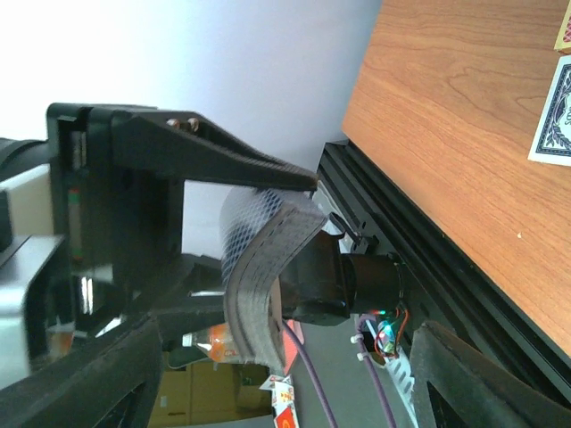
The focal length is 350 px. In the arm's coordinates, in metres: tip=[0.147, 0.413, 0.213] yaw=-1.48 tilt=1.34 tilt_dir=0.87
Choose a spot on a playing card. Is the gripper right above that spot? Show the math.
Playing card: pixel (551, 142)
Where the gripper would land: right of the picture
Gap right in the picture ≈ -0.035 m
Gap up in the picture ≈ 0.113 m
Picture right, in the arm's axes = (cos(yaw), sin(yaw)) = (cos(-1.48), sin(-1.48)) = (0.091, -0.996)
Picture up, in the arm's axes = (-sin(yaw), cos(yaw)) = (0.996, 0.091)
Move = gap right × picture right + gap up × picture up = -0.035 × (0.091, -0.996) + 0.113 × (0.996, 0.091) = (0.109, 0.045) m
Target = tip + move = (0.147, 0.413) + (0.109, 0.045) = (0.256, 0.458) m
Distance to move = √(0.109² + 0.045²) = 0.118 m
Lined up (within 0.02 m)? 0.118 ≥ 0.02, so no
